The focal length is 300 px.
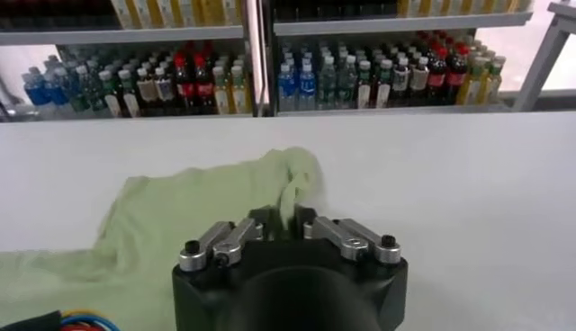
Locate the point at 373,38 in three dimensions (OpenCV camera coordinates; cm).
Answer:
(34.3, -53.9, 123.1)

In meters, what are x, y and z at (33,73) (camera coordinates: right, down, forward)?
(-1.011, -0.367, 1.148)

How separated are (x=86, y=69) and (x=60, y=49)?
1.175 feet

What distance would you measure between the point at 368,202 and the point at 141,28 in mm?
1122

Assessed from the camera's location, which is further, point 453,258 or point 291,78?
point 291,78

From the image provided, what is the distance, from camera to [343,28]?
3.279 feet

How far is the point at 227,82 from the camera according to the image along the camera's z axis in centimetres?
114.3

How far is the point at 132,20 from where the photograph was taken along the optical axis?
3.314ft

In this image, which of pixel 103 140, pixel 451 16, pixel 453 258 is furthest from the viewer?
pixel 451 16

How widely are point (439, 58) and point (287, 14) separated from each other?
567 millimetres

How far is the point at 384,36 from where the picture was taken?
1.227 metres

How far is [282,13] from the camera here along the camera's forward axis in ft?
3.302

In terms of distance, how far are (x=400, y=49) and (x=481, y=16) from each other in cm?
29.2

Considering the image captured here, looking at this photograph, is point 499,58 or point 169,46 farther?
point 169,46

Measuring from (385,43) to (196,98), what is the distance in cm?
81.4

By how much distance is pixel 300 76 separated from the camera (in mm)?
1116

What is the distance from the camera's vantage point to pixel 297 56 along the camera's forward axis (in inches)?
47.56

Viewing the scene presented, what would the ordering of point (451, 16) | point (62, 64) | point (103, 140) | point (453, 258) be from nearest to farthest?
point (453, 258), point (103, 140), point (451, 16), point (62, 64)

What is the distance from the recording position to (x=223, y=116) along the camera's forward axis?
1.186m

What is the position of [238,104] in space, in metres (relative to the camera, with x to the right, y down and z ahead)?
(-0.211, -0.246, 1.170)

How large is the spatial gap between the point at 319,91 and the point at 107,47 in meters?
0.942

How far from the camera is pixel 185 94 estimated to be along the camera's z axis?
1.150m

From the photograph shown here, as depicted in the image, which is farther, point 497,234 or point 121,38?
point 121,38
